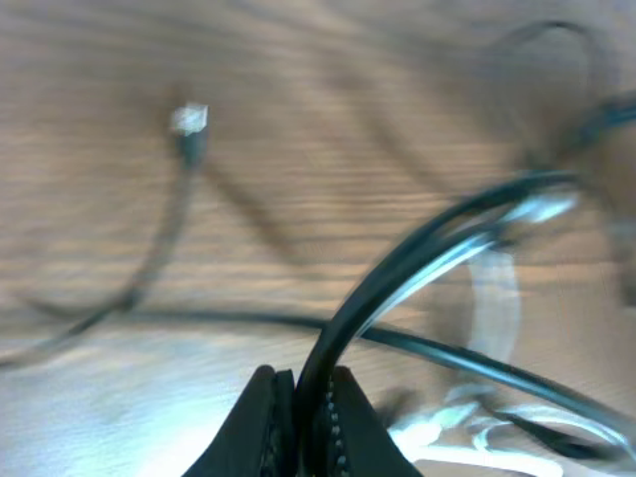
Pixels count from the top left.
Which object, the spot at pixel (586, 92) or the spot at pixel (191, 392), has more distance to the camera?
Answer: spot at pixel (586, 92)
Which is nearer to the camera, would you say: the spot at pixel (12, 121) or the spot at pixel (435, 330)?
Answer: spot at pixel (12, 121)
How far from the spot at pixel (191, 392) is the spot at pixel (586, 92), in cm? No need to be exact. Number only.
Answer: 43
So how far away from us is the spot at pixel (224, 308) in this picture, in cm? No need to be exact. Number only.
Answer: 27
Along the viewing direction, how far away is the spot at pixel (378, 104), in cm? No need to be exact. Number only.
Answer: 33
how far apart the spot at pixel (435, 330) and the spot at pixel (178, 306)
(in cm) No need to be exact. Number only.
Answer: 18
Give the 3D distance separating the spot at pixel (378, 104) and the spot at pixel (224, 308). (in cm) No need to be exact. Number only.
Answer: 19
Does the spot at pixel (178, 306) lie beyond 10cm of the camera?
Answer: Yes
